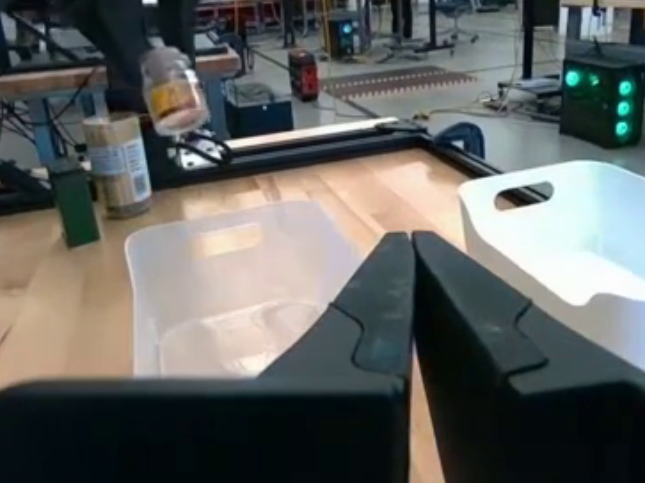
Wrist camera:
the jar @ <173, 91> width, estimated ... 39 mm.
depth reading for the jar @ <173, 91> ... 418 mm.
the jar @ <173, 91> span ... 68 mm.
